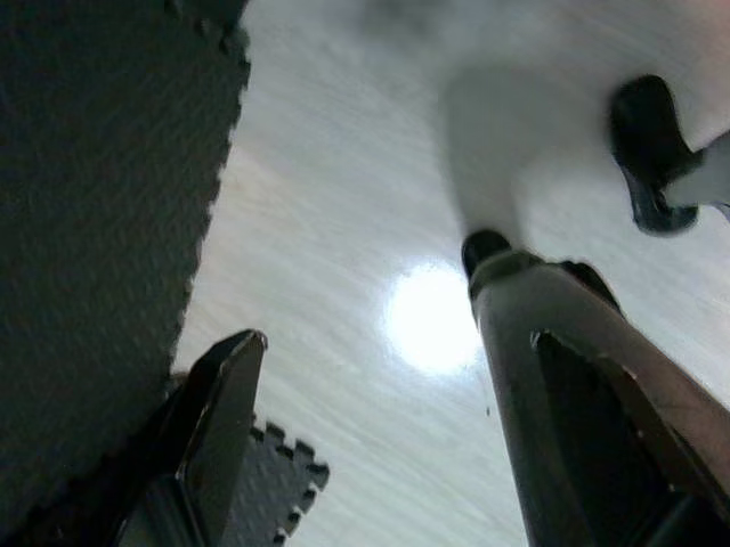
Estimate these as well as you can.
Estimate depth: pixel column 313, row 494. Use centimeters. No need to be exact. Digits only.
72
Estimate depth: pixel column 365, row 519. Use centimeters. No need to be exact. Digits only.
71
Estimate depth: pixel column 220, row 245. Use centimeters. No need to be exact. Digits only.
62
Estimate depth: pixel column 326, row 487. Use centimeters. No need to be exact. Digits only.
70
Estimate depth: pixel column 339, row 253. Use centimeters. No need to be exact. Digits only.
60
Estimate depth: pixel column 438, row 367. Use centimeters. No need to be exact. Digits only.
62
